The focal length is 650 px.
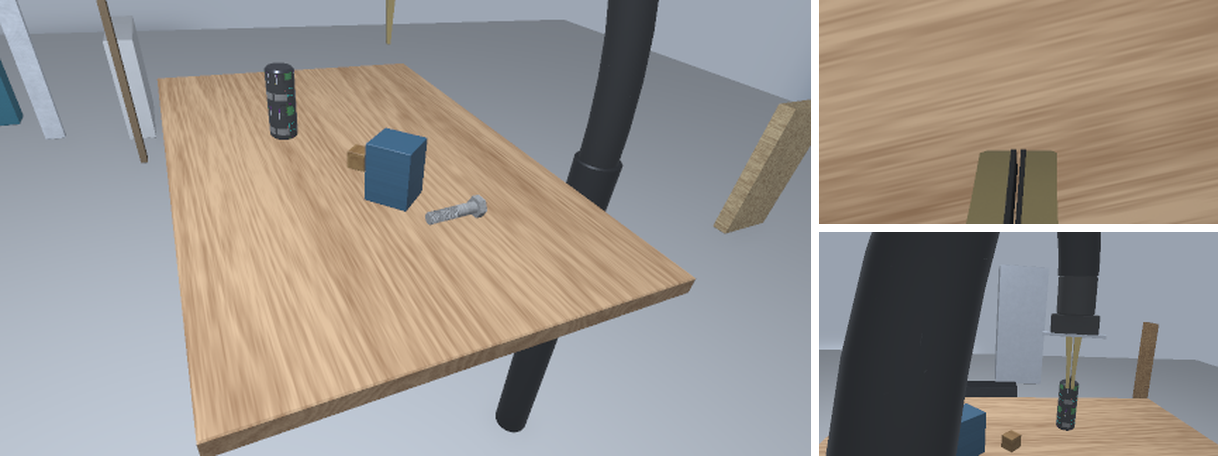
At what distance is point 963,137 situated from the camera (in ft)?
1.262

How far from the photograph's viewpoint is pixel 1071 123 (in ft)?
1.233

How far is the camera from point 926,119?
377mm

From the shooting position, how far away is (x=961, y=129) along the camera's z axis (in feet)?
1.250

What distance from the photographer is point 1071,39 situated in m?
0.341
